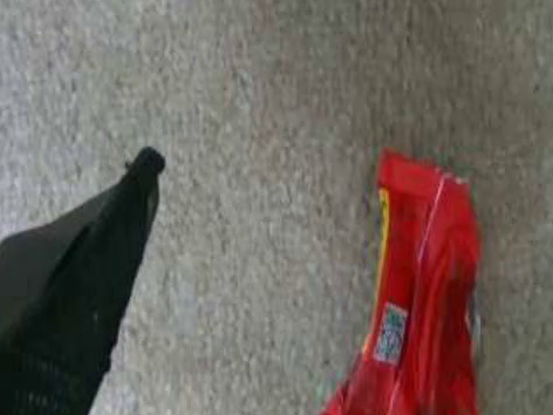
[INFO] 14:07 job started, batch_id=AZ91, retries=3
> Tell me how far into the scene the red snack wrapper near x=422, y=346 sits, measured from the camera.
around 173 millimetres
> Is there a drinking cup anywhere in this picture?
No, there isn't.
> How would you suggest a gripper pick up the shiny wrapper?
Pinch it gently across its narrow width, since the thin, crinkly material could crush or slip.
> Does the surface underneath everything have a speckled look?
Yes, it's a speckled greyish-beige surface.
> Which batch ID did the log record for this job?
The log recorded the batch ID as AZ91.
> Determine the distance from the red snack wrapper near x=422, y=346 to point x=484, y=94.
around 66 millimetres
